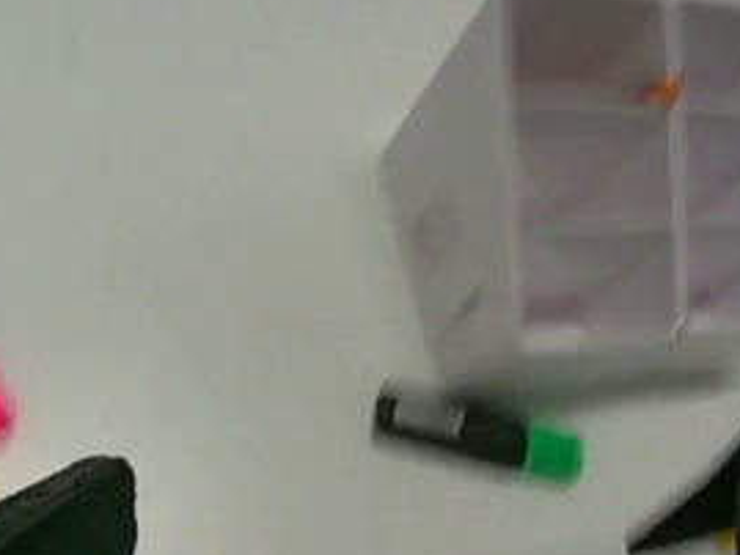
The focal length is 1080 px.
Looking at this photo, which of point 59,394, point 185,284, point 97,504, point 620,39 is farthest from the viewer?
point 620,39

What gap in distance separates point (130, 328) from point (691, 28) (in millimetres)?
302

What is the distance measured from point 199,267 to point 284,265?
0.041m

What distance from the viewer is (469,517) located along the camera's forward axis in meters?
0.489

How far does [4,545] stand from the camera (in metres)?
0.112

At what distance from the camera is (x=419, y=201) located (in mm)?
526

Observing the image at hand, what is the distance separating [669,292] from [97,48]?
0.291 m

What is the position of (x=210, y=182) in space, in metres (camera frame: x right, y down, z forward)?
(-0.073, -0.043, 0.514)

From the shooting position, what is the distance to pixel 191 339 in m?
0.474

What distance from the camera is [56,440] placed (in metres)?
0.430

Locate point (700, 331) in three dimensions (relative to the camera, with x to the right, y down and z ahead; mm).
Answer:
(159, 26, 508)

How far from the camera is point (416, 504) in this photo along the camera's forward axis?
48.2 centimetres

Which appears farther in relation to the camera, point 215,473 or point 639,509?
point 639,509

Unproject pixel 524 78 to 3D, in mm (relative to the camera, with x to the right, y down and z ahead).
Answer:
(76, -97, 531)

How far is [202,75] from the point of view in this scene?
0.540 metres

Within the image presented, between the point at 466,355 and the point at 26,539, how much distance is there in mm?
383

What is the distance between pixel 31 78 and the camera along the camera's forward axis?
500 millimetres

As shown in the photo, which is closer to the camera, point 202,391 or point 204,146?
point 202,391

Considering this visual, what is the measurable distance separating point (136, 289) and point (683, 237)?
0.815 feet

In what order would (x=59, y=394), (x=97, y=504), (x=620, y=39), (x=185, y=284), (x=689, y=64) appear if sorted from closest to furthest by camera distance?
(x=97, y=504)
(x=59, y=394)
(x=185, y=284)
(x=620, y=39)
(x=689, y=64)

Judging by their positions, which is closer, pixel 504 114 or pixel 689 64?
pixel 504 114

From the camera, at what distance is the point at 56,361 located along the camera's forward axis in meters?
0.445

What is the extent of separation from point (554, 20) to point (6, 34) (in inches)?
9.65
